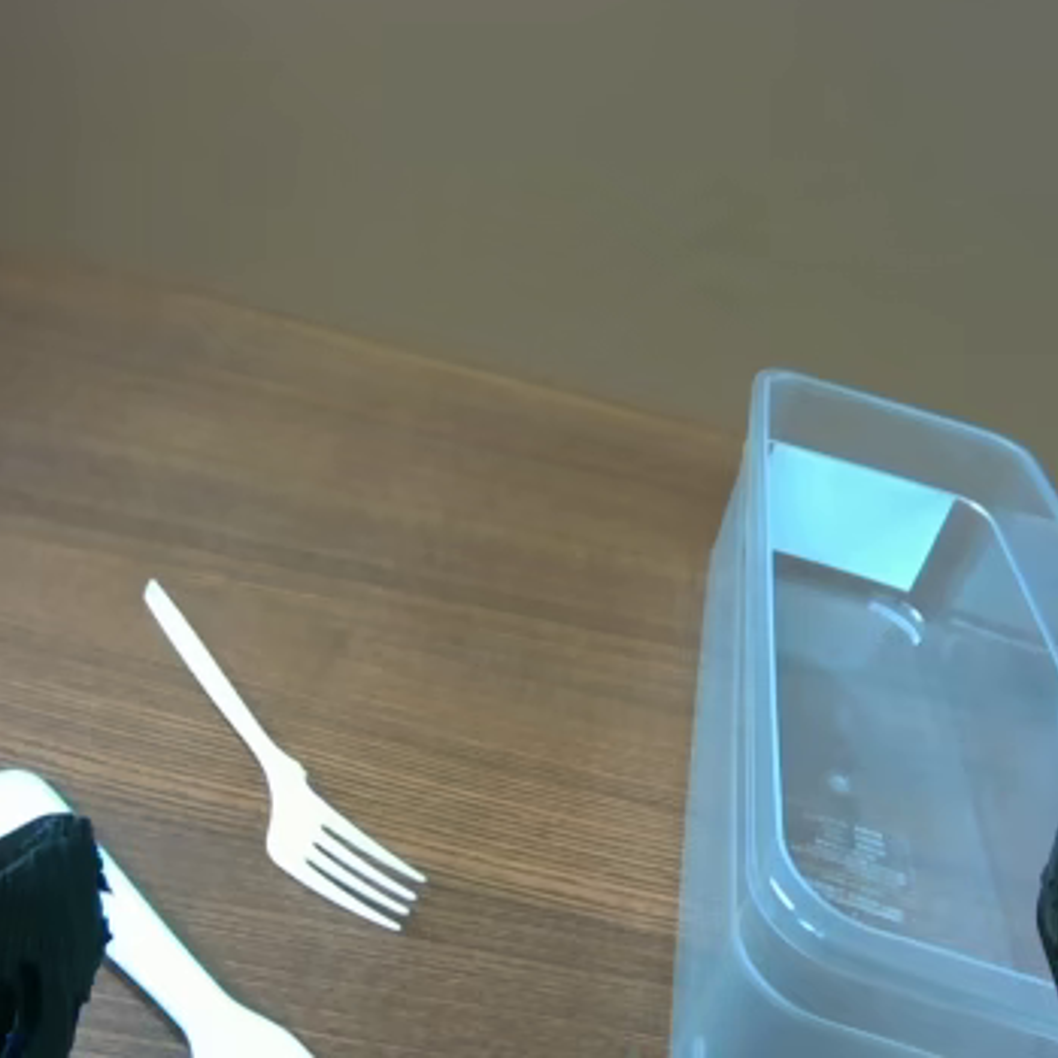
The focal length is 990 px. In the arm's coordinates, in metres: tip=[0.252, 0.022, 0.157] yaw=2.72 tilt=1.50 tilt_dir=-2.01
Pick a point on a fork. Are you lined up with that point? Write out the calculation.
Fork: pixel (280, 783)
Going straight down, the gripper lands: below the picture
Gap right in the picture ≈ -0.054 m
Gap up in the picture ≈ 0.159 m
Picture right, in the arm's axes = (cos(yaw), sin(yaw)) = (cos(2.72), sin(2.72)) = (-0.912, 0.409)
Picture up, in the arm's axes = (-sin(yaw), cos(yaw)) = (-0.409, -0.912)
Move = gap right · picture right + gap up · picture up = -0.054 · (-0.912, 0.409) + 0.159 · (-0.409, -0.912) = (-0.016, -0.167) m
Goal = tip + move = (0.252, 0.022) + (-0.016, -0.167) = (0.236, -0.145) m
Length of the move = √((-0.016)² + (-0.167)²) = 0.168 m
Lined up (within 0.02 m)? 0.168 ≥ 0.02, so no
